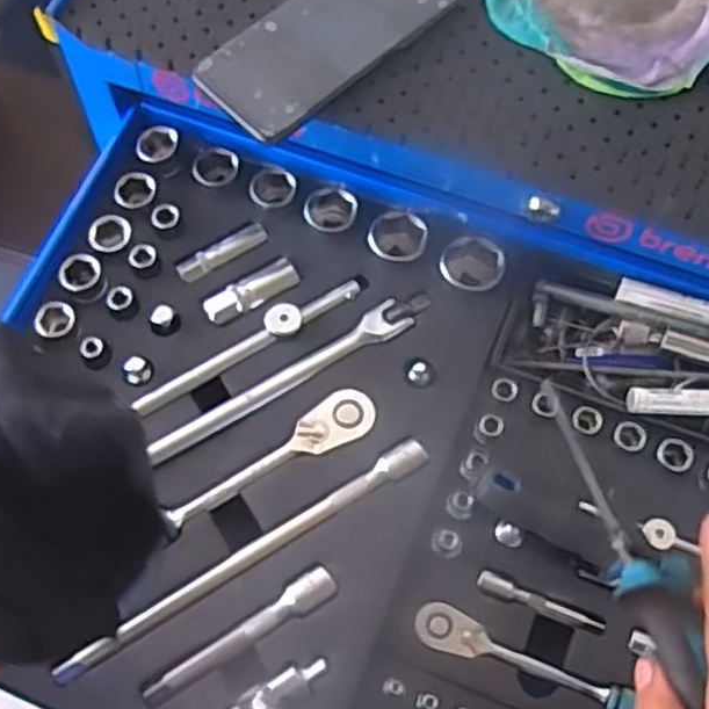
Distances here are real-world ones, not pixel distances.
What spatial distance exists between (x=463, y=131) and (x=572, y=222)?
0.282 feet

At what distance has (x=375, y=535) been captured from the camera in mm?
478

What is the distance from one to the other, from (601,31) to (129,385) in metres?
0.35

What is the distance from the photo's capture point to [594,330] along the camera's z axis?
0.54m

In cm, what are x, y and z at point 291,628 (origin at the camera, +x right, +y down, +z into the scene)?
(-3.6, 15.6, 45.1)

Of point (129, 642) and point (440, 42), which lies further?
point (440, 42)

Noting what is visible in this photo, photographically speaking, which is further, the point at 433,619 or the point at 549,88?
the point at 549,88

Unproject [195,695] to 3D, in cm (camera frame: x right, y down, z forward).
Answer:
(-8.9, 19.0, 43.7)

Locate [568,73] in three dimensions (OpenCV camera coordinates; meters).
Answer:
(0.128, -0.168, 0.516)

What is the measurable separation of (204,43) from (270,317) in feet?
0.58

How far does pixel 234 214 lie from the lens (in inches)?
22.28

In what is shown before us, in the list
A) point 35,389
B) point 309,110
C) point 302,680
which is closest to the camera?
point 35,389

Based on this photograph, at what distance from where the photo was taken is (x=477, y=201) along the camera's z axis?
1.829ft

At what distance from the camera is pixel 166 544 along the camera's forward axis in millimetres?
470

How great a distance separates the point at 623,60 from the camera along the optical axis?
0.51 metres

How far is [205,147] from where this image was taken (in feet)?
1.89

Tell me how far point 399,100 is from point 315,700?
13.97 inches

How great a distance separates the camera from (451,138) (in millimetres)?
498

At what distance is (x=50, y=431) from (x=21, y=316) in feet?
0.71

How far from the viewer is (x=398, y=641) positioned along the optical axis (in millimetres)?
450

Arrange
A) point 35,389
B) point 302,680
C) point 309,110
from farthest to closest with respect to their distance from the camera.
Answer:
1. point 309,110
2. point 302,680
3. point 35,389

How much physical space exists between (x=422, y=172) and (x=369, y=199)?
0.135ft
